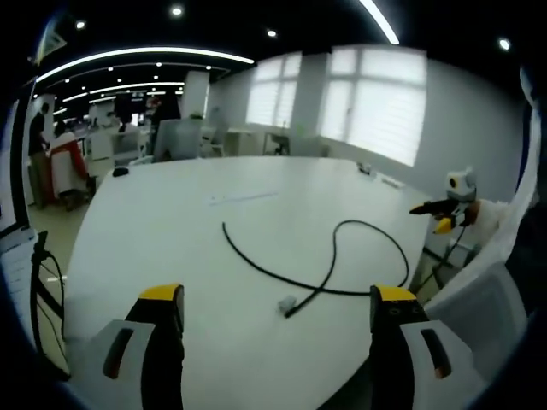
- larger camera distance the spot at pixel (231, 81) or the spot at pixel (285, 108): The spot at pixel (231, 81).
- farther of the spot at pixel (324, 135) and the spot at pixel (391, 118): The spot at pixel (324, 135).
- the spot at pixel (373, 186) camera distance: 1.15 metres.
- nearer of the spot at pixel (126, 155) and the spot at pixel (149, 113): The spot at pixel (126, 155).
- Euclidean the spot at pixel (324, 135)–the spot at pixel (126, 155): 2.95 metres.
